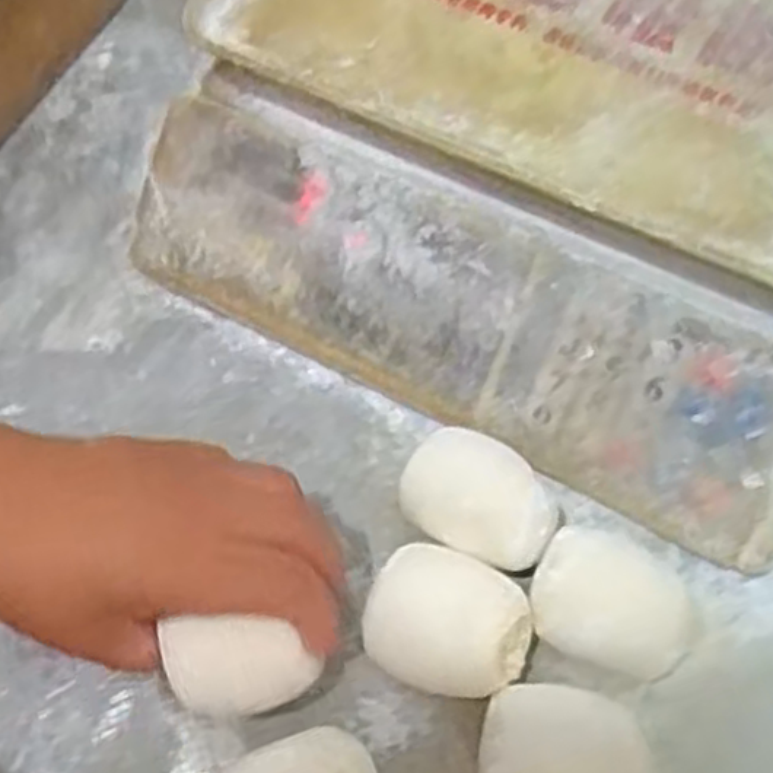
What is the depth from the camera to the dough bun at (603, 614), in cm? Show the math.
Edges: (532, 576), (695, 630)
Actual size across the view: about 6.8 cm
Size in pixels = sqrt((695 - 532)^2 + (630 - 576)^2) = 172 px
Focal length: about 1000 px
Depth = focal length * actual size / size in pixels = 1000 * 6.8 / 172 = 39.5 cm
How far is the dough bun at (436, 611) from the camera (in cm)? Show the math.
Edges: (361, 623), (532, 623)
Actual size across the view: about 6.7 cm
Size in pixels = 532 - 361 = 171 px
Depth = focal length * actual size / size in pixels = 1000 * 6.7 / 171 = 39.2 cm
